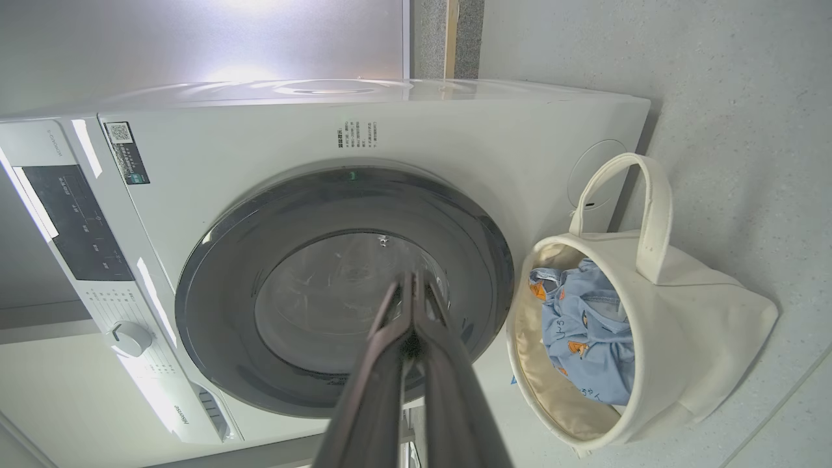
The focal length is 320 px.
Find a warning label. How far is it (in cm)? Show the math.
Pixel: (356, 132)
Edge pixels: (337, 134), (377, 134)
Apparent size = 377 - 337 = 40 px
Actual size ≈ 4.4 cm
Distance from the camera = focal length × actual size / apparent size = 320 × 4.4 / 40 = 35.2 cm
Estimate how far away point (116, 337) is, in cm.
41.8
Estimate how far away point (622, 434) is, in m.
0.33
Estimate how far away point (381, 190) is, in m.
0.35
